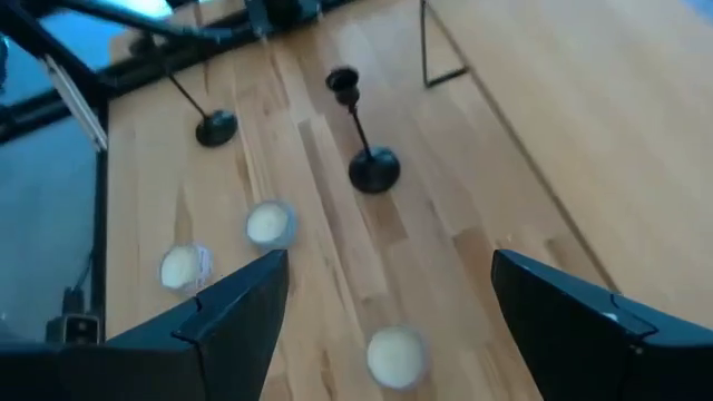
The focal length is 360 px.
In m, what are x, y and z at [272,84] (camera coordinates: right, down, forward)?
(-0.149, -0.191, 0.590)

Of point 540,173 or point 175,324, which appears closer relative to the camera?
point 175,324

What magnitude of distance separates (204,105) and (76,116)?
0.209 metres

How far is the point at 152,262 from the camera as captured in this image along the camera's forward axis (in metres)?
0.489

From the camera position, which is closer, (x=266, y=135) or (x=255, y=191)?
(x=255, y=191)

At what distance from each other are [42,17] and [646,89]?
0.829 m

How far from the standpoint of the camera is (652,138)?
0.904ft

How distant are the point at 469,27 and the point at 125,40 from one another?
70.4 centimetres

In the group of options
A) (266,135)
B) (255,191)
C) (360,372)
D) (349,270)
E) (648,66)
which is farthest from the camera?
(266,135)

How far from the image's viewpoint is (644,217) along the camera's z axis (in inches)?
9.94

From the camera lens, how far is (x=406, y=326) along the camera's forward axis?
381 millimetres

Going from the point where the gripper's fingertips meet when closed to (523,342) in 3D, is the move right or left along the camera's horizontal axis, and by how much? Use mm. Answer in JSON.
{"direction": "right", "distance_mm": 30}

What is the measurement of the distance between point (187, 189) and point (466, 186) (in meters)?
0.396

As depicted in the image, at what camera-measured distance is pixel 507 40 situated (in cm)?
34.5

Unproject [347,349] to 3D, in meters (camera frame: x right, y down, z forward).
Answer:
(-0.018, 0.162, 0.393)

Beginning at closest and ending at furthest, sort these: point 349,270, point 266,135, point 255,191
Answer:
point 349,270 → point 255,191 → point 266,135

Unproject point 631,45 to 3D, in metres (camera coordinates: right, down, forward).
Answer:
(0.236, -0.137, 0.315)

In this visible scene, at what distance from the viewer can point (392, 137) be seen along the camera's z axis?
1.640 feet

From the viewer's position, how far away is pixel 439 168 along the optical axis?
0.465 m

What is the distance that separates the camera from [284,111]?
0.560m

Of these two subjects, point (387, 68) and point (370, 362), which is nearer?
point (370, 362)

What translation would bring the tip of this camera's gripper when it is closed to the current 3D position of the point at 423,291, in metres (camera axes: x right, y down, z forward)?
(0.057, 0.083, 0.294)

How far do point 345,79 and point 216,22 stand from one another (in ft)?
1.554

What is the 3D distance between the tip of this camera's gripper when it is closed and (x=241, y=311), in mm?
51

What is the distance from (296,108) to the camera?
0.557 meters

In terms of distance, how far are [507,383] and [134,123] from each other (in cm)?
67.5

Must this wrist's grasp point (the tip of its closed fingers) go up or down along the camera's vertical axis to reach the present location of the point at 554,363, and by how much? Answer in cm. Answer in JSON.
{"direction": "down", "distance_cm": 1.7}
